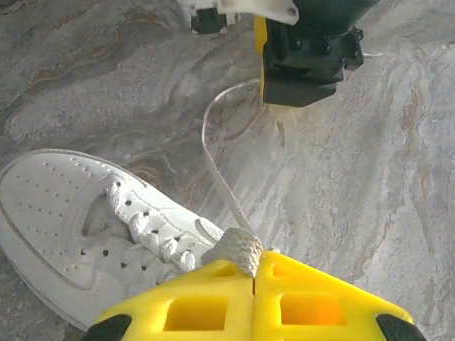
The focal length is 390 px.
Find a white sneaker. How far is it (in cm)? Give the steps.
Location: (88, 233)
Edges: (48, 305), (130, 173)
Apparent span = sqrt((130 - 48)^2 + (305 - 173)^2) = 155 px
Actual span ≈ 9.7 cm
Distance = focal length * actual span / apparent span = 390 * 9.7 / 155 = 24.4 cm
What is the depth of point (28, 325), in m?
0.260
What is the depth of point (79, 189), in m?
0.238
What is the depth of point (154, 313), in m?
0.065
